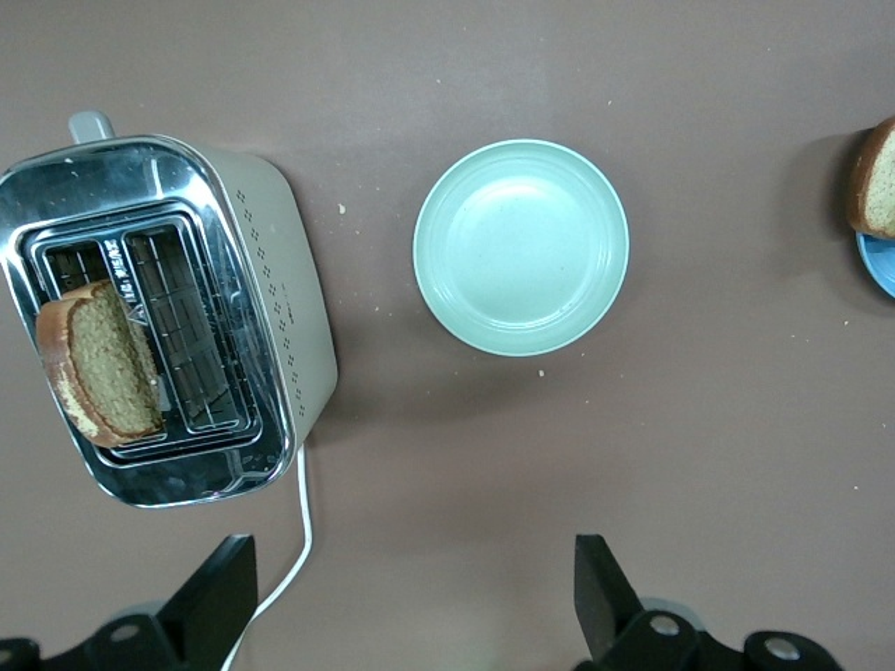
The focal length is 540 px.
Q1. Please report the distance between the fingertips and the bread slice at x=98, y=357.
A1. Approximately 27.8 cm.

Q2. need to line the fingers up with the pale mint-green plate at x=520, y=241, which way, left or right?
A2. Right.

Q3. Estimate the distance from the fingertips to the toaster at x=193, y=229.
A3. Approximately 26.5 cm.

Q4. Looking at the wrist camera feed, what's the up/down separation between the pale mint-green plate at x=520, y=241 and the gripper's pointing line?
A4. Up: 12.6 cm.

Q5. How far into the scene is the pale mint-green plate at x=520, y=241, counting from the camera?
A5. Approximately 51.6 cm.

